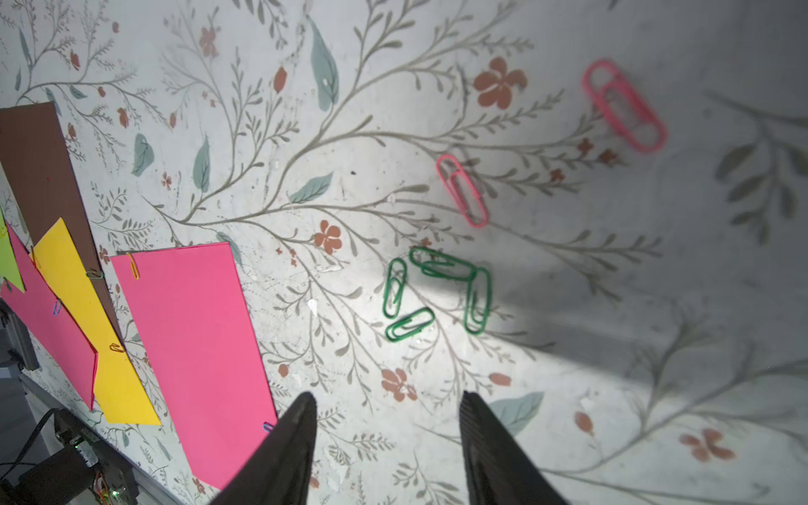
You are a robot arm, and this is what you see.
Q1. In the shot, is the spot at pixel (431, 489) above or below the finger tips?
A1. The spot at pixel (431, 489) appears below the finger tips in the shot.

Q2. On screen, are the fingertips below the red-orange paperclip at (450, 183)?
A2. Yes.

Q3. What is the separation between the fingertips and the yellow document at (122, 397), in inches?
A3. About 15.0 inches straight-line.

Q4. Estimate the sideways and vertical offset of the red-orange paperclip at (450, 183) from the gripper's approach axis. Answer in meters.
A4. You'd move 0.021 meters right and 0.061 meters up.

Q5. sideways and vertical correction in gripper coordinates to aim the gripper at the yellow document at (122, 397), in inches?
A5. Move 11.7 inches left and 7.4 inches down.

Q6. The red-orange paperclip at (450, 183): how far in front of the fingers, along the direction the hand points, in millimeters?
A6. Close to 41 millimeters.

